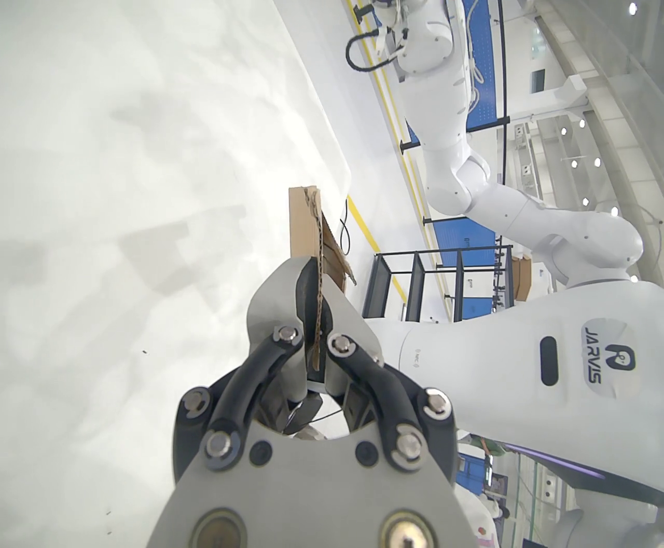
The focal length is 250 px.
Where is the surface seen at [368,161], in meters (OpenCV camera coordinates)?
(0.487, -1.112, 2.331)

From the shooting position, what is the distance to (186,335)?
303mm

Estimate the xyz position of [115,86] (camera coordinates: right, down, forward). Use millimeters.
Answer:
(-205, -196, 233)

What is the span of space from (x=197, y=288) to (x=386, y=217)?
8.545ft

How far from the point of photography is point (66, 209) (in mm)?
206

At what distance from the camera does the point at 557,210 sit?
1.442 feet

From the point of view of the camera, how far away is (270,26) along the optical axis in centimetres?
42.0

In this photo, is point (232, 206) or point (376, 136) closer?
point (232, 206)

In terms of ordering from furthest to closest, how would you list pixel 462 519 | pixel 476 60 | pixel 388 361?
pixel 476 60 > pixel 388 361 > pixel 462 519

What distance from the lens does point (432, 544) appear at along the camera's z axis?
4.3cm

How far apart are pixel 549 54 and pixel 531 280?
15.086ft

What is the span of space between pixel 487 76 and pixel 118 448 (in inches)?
138.24

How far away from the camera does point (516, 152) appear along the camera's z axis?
12.997ft

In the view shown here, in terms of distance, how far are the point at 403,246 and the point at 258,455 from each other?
3.285 m

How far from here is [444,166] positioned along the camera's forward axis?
480mm

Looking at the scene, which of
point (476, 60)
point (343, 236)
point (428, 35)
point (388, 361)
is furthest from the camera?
point (476, 60)

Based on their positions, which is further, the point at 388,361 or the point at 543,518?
the point at 543,518

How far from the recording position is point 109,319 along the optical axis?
236 millimetres

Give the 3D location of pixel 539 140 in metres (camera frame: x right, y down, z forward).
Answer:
(3.765, -2.333, 3.929)

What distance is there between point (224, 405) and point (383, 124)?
3.211 m

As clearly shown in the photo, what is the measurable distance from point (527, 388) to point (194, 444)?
44.8 cm

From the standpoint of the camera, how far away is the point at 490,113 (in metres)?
2.544

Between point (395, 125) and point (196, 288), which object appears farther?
point (395, 125)
